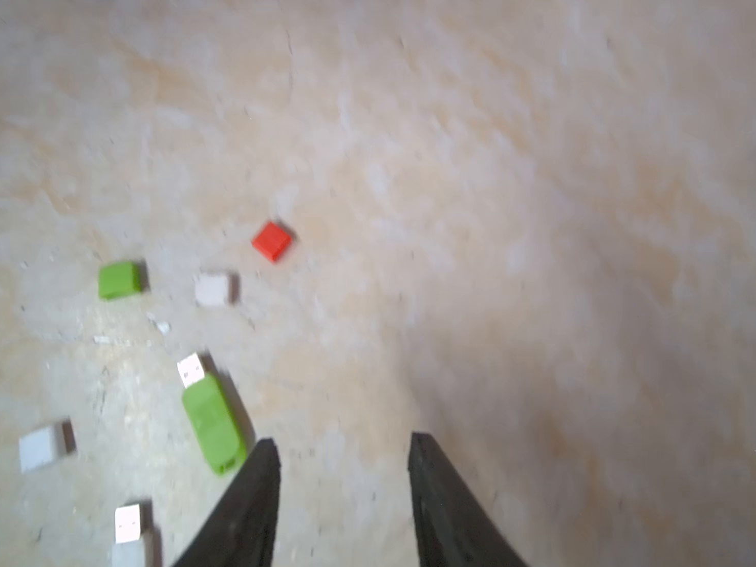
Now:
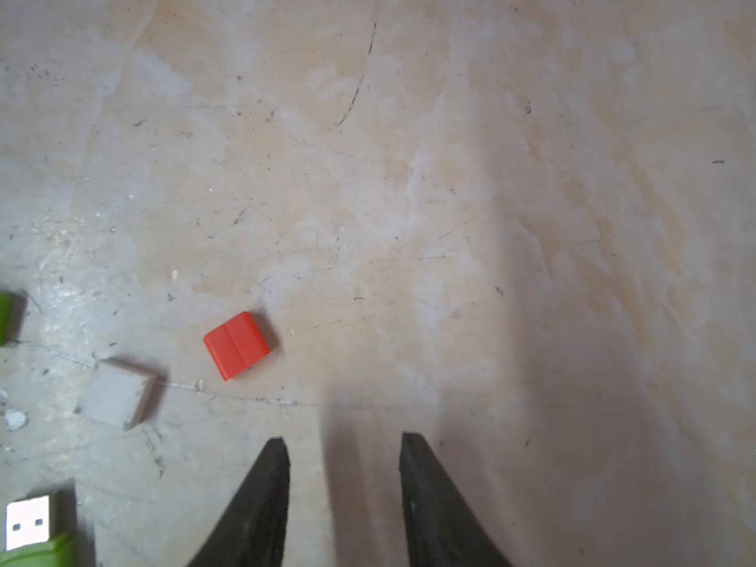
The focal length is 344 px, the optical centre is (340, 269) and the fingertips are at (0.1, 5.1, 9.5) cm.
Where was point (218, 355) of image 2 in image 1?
[263, 250]
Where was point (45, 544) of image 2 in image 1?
[204, 378]
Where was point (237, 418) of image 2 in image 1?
[286, 284]
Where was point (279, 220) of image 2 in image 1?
[271, 167]
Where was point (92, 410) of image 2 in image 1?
[204, 300]
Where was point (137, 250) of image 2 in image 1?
[196, 215]
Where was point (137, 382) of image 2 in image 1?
[223, 279]
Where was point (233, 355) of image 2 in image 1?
[271, 247]
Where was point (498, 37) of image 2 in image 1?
[367, 8]
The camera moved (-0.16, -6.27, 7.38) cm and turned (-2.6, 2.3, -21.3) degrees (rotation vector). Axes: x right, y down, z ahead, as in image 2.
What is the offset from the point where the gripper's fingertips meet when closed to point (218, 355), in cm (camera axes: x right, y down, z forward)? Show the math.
In image 1: (263, 250)
Lens distortion: small
With the camera's turn undone = (263, 250) rotated by (2.6, -2.3, 21.3) degrees = (264, 205)
Shift in y = 205 - 355 = -150 px
Pixels from centre = 205 - 269 = -64 px
Depth = (focal length × move down - pixels from centre × move ahead) / shift = (344 × (-6.27) - (-64) × 7.38) / (-150) = (-2156.88 - (-472.32)) / (-150) = -1684.56 / (-150) = 11.2 cm
Right of the camera ≈ -4.0 cm
Down from the camera ≈ 2.6 cm
Offset = (right, down, depth) - fingertips = (-4.0, 2.6, 11.2) - (0.1, 5.1, 9.5) = (-4.1, -2.5, 1.7) cm
Between the fingers? no
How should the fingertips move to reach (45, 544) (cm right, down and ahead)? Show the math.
In image 1: (204, 378)
Lens distortion: small
With the camera's turn undone = (204, 378) rotated by (2.6, -2.3, 21.3) degrees = (162, 304)
Shift in y = 304 - 544 = -240 px
Pixels from centre = 304 - 269 = 35 px
Depth = (focal length × move down - pixels from centre × move ahead) / shift = (344 × (-6.27) - 35 × 7.38) / (-240) = (-2156.88 - 258.3) / (-240) = -2415.18 / (-240) = 10.1 cm
Right of the camera ≈ -8.7 cm
Down from the camera ≈ 7.5 cm
Offset = (right, down, depth) - fingertips = (-8.7, 7.5, 10.1) - (0.1, 5.1, 9.5) = (-8.8, 2.4, 0.6) cm
Between the fingers? no
